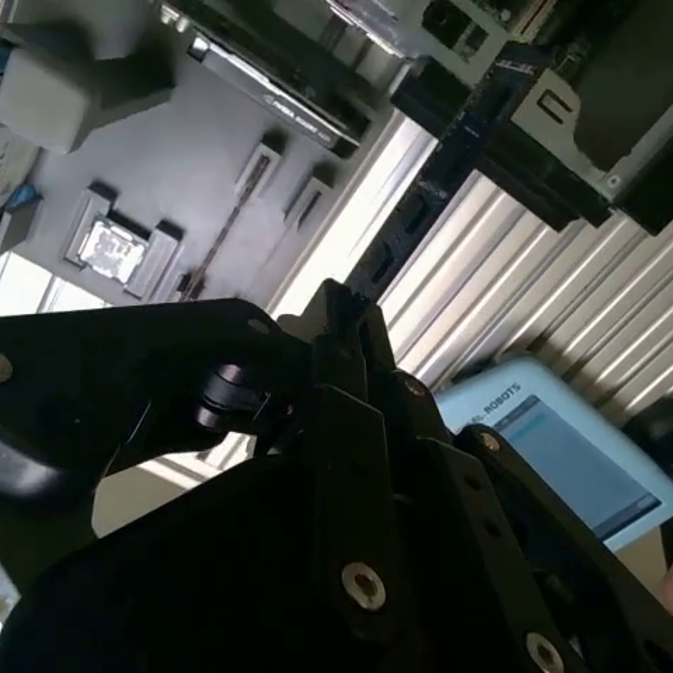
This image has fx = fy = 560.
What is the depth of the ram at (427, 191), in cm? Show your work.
Actual size ≈ 7.1 cm
Opposite edges: (356, 291), (533, 46)
Size in the image = √((533 − 356)² + (291 − 46)²) = 302 px
Distance = focal length × actual size / size in the image = 560 × 7.1 / 302 = 13.2 cm
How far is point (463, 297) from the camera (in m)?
0.39
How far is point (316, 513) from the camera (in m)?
0.07
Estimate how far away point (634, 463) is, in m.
0.42
